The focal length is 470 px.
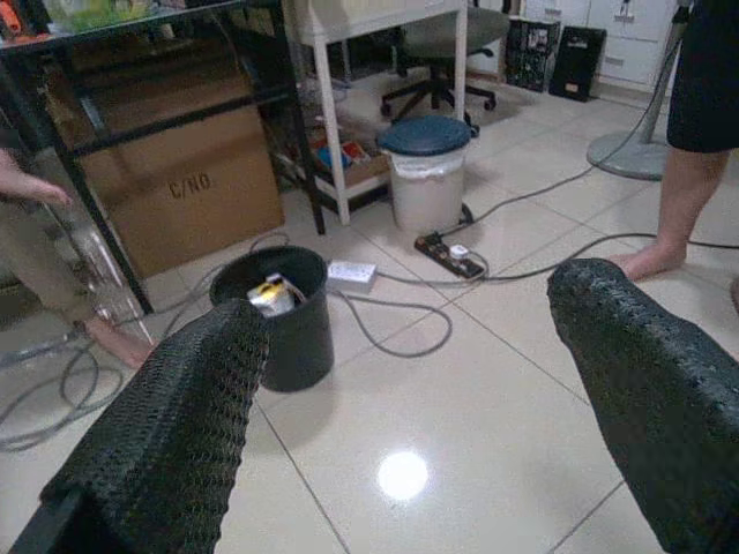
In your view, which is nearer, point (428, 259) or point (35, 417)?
point (35, 417)

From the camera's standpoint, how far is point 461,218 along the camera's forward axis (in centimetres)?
148.0

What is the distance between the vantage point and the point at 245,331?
0.296 ft

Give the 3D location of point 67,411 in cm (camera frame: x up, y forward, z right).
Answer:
(-29.8, 103.8, -68.9)

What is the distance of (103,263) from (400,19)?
3.809 feet

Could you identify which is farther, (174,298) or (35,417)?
(174,298)

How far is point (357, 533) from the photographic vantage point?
2.556 feet

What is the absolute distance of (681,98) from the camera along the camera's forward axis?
935mm

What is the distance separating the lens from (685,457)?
2.42 inches

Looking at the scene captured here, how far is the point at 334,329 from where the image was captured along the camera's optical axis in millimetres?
1156

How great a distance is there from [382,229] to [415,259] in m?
0.19

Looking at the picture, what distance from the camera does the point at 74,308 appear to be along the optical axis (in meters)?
1.06

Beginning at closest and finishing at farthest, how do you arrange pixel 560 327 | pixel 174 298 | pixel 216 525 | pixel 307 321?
1. pixel 216 525
2. pixel 560 327
3. pixel 307 321
4. pixel 174 298

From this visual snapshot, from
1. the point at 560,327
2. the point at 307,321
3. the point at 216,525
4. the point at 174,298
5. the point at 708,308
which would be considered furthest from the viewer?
the point at 174,298

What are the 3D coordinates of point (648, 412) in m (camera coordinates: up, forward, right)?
(-0.020, 0.069, 0.040)

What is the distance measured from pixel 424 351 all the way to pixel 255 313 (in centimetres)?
100.1

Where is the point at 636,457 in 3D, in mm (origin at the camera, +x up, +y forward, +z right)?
(-28, 71, 40)

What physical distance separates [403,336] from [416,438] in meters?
0.27

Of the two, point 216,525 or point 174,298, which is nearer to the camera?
point 216,525

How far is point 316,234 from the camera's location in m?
1.49

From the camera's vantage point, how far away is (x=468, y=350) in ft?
3.50

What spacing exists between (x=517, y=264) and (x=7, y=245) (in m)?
1.18

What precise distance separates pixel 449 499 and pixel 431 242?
2.401 feet
